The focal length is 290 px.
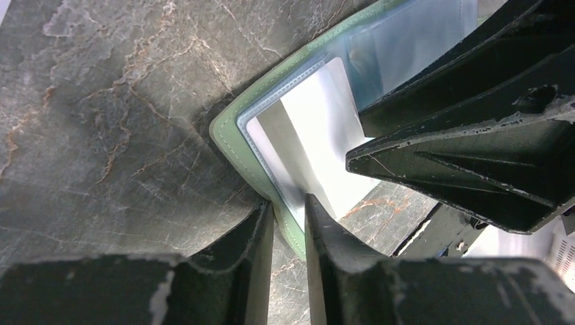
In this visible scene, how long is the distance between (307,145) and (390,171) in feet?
0.132

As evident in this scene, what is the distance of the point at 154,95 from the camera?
0.105 meters

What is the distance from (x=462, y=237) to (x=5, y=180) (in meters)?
0.357

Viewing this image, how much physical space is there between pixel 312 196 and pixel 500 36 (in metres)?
0.096

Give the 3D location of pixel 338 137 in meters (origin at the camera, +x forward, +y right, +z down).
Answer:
(0.151, 0.024, -0.014)

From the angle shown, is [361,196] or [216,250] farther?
[361,196]

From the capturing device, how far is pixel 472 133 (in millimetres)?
97

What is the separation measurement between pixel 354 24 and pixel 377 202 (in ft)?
0.395

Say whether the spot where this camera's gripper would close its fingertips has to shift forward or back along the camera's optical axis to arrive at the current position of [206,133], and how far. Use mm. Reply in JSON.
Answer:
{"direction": "back", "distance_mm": 29}

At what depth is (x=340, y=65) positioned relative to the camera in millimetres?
135

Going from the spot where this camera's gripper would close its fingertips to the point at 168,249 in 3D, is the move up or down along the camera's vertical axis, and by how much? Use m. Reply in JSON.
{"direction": "down", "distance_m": 0.020}

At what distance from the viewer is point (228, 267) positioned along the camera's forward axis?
6.4cm

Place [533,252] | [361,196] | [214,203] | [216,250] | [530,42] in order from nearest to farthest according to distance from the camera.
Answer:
1. [216,250]
2. [530,42]
3. [214,203]
4. [361,196]
5. [533,252]

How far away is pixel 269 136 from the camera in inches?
5.06

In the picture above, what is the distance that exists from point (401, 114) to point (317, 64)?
0.048 meters

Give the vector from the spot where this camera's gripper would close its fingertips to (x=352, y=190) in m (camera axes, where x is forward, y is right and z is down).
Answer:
(0.024, 0.037, -0.003)

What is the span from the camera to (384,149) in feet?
0.409

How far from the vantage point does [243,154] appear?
12.7 centimetres

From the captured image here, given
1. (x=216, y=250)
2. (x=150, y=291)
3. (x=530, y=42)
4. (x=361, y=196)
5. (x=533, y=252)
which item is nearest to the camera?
(x=150, y=291)

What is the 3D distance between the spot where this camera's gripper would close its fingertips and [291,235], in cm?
2.8

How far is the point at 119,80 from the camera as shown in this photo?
9.7 centimetres

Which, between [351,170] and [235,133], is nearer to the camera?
[235,133]

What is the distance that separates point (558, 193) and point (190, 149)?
0.137 metres

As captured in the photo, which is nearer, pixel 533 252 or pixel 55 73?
pixel 55 73

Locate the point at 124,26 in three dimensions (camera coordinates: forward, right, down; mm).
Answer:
(93, -54, -44)

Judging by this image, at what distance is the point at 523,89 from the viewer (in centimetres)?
8.6

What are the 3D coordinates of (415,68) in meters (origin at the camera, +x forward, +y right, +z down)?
(0.162, 0.068, -0.053)
